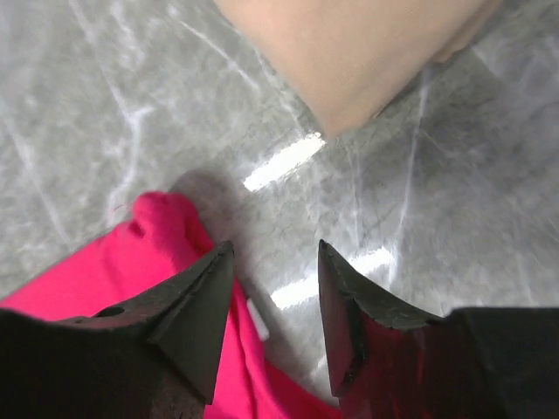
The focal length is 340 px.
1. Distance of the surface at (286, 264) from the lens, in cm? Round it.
21 centimetres.
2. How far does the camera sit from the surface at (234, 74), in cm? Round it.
18 centimetres.
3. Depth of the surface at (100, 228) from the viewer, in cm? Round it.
26 centimetres.
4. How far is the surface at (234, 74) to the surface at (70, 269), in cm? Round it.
22 centimetres.
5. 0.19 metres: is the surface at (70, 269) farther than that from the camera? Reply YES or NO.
YES.
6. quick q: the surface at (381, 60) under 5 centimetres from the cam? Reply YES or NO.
NO.
